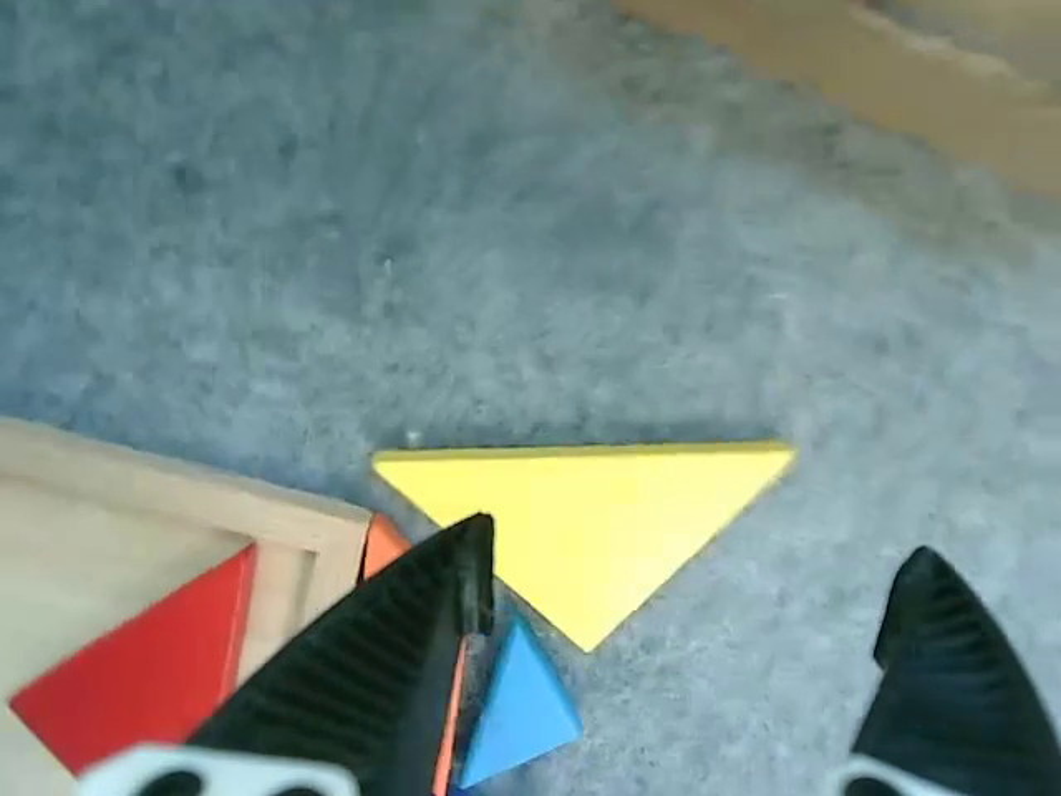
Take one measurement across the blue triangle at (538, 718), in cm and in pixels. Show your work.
Actual size ≈ 2.6 cm
Edges: (484, 701), (581, 733)
Size in the image = √((581 - 484)² + (733 - 701)²) = 102 px
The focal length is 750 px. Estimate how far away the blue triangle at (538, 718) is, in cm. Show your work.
Depth = focal length × actual size / size in the image = 750 × 2.6 / 102 = 19.1 cm
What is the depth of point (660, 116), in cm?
16.4
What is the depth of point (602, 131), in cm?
16.4
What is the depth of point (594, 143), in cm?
16.5
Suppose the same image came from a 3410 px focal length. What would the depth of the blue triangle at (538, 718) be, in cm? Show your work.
Depth = focal length × actual size / size in the image = 3410 × 2.6 / 102 = 86.9 cm
